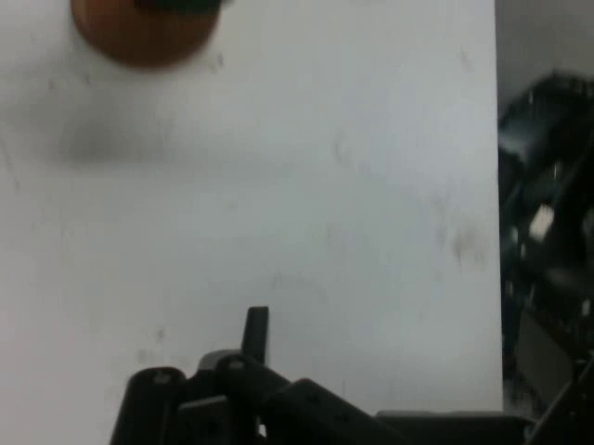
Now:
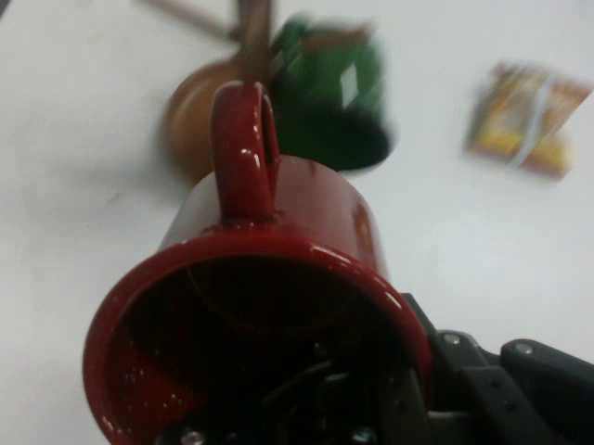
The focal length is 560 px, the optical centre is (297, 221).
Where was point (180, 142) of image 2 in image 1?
[89, 36]
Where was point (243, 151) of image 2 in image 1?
out of view
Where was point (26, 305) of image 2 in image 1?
[5, 189]
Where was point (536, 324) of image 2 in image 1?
[406, 109]
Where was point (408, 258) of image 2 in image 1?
[296, 84]
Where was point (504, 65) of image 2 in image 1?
out of view
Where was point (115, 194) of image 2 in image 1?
[49, 91]
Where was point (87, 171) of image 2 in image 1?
[23, 79]
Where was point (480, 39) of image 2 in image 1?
out of view
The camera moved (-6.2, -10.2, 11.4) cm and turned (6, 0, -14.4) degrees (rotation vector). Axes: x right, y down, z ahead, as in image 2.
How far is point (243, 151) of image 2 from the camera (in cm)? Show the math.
Same point in image 1: out of view, so can't triangulate
Depth ≈ 12.1 cm
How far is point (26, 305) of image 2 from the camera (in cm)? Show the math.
Same point in image 1: (5, 189)
Lens distortion: small
With the camera's turn undone = (5, 189) rotated by (-6, 0, 14.4) degrees = (17, 176)
Parallax in y = 176 - 305 = -129 px
Pixels from centre = 176 - 221 = -45 px
Depth = (focal length * move down - pixels from centre * move ahead) / parallax = (560 * (-10.2) - (-45) * 11.4) / (-129) = (-5712 - (-513)) / (-129) = -5199 / (-129) = 40.3 cm
